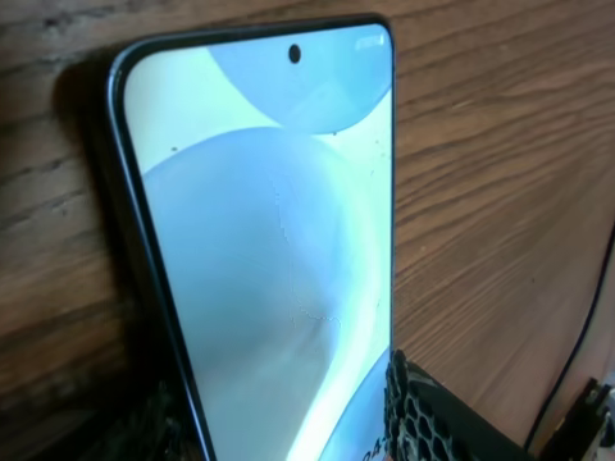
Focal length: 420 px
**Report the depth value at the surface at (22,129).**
6 centimetres

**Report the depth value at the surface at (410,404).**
8 centimetres

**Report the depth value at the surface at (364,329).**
11 centimetres

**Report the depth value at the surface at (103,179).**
7 centimetres

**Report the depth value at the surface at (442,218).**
16 centimetres

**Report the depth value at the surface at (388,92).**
10 centimetres

